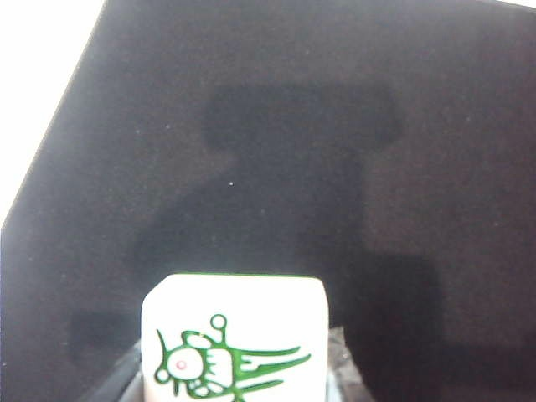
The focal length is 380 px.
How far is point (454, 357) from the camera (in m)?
0.140
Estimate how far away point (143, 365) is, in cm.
9.1
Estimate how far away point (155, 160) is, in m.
0.175
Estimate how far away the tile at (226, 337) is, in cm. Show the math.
True size ~ 4.4 cm
Edges: (141, 337), (327, 337)
Apparent size = 327 - 141 = 186 px
Distance = focal length * true size / apparent size = 380 * 4.4 / 186 = 9.0 cm
